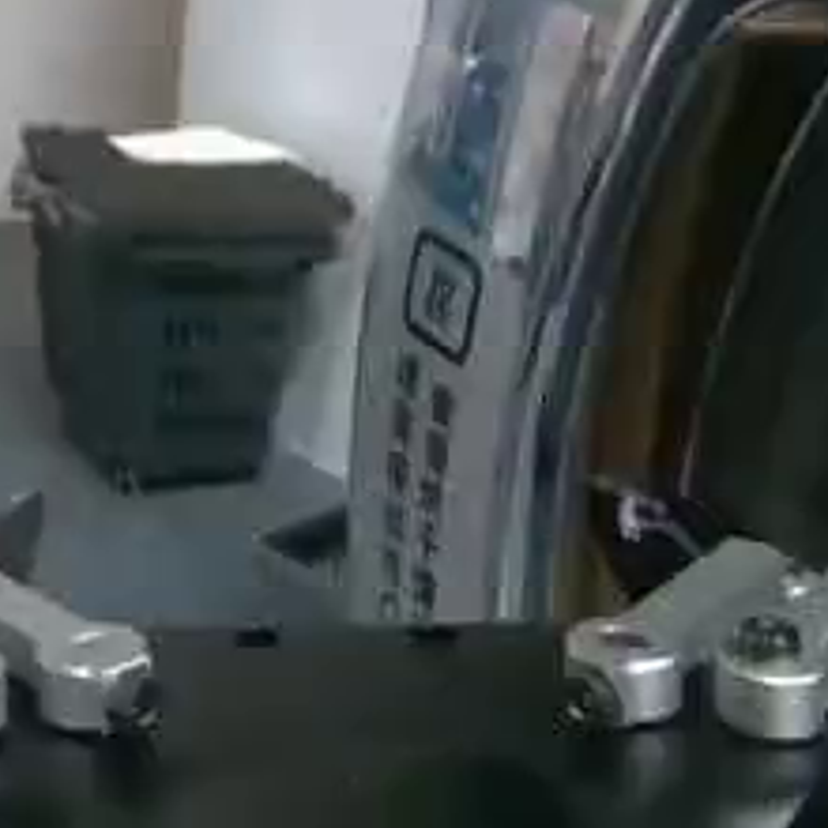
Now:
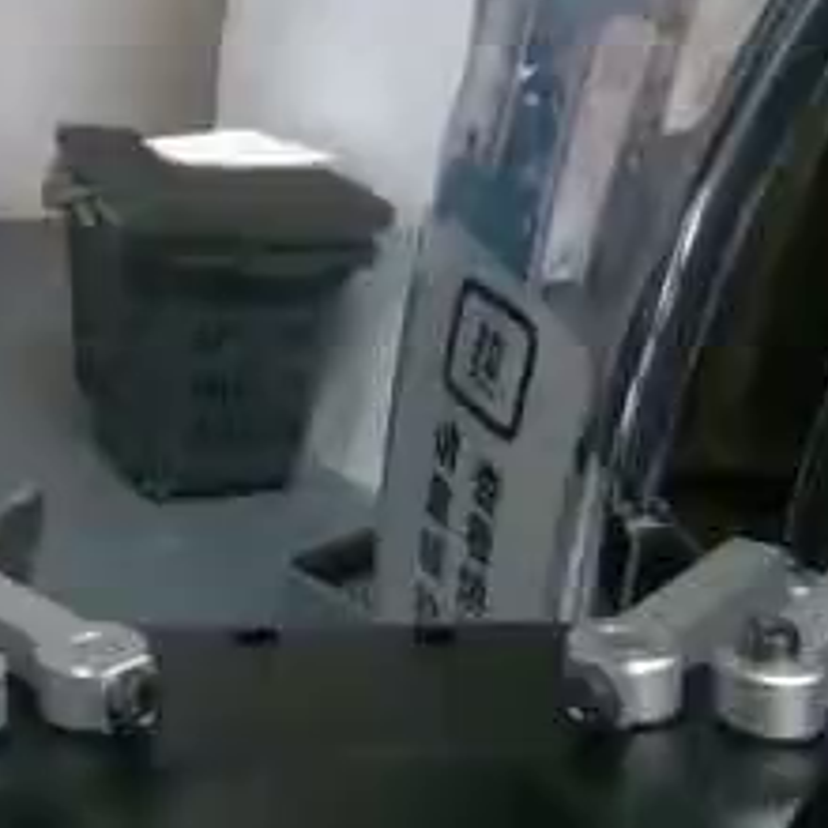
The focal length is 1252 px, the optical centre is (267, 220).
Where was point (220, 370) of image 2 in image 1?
[189, 362]
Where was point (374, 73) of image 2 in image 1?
[334, 68]
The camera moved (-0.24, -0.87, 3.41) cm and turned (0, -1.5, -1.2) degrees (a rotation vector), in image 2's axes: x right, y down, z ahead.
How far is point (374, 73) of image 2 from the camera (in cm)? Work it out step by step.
Match in image 1: (334, 68)
Lens distortion: small
With the camera's turn undone = (334, 68) rotated by (0, 1.5, 1.2) degrees = (370, 70)
Disparity in x = 370 - 374 = -4 px, too small to triangulate
Depth by eye ≈ 172.9 cm
